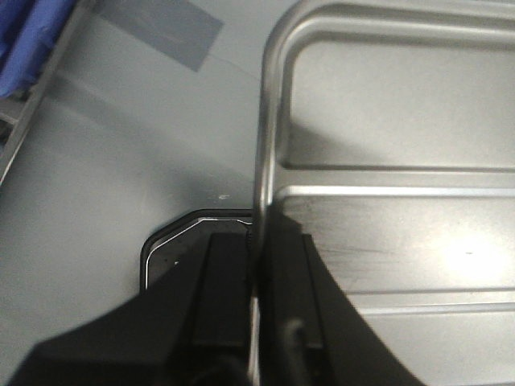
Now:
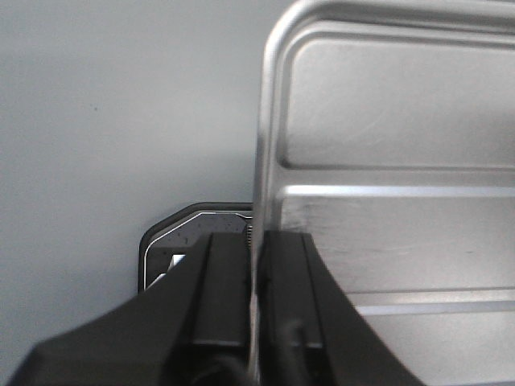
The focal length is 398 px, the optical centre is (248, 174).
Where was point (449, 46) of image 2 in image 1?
[447, 47]
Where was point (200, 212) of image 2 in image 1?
[202, 219]
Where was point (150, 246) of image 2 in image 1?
[151, 253]
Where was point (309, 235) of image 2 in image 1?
[309, 235]
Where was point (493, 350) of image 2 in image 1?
[495, 351]
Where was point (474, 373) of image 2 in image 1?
[475, 375]
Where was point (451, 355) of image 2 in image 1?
[452, 356]
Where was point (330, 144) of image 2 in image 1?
[329, 145]
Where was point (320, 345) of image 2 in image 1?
on the gripper
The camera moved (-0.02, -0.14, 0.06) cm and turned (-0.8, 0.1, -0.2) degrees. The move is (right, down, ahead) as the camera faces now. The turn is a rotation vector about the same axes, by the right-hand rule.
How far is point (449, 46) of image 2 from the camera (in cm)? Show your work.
In image 1: (447, 47)
Lens distortion: small
With the camera's turn undone = (447, 47) rotated by (0.8, -0.1, 0.2) degrees = (447, 42)
Shift in y = 42 - 46 = -4 px, too small to triangulate
Estimated depth ≈ 12.5 cm
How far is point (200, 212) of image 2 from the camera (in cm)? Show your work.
In image 1: (202, 219)
Lens distortion: small
With the camera's turn undone = (202, 219) rotated by (0.8, -0.1, 0.2) degrees = (201, 213)
Shift in x = 201 - 200 = 1 px, too small to triangulate
Estimated depth ≈ 80.0 cm
